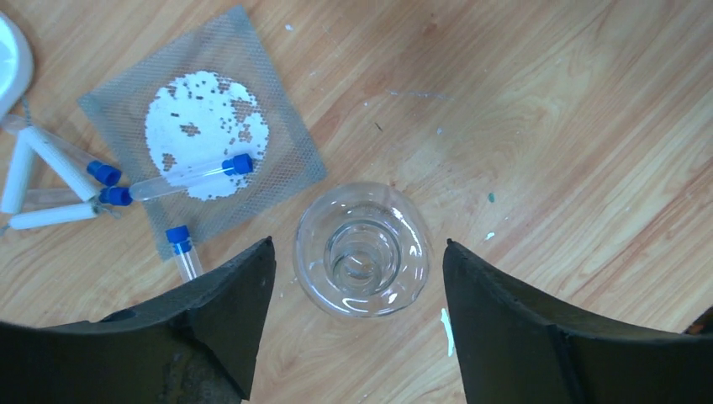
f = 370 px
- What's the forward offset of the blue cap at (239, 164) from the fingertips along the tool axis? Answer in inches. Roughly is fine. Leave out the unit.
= 3
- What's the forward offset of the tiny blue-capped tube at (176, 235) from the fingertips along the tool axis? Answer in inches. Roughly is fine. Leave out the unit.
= 2
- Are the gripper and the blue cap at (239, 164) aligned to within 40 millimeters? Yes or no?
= No.
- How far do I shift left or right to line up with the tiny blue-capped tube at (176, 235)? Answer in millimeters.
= left 116
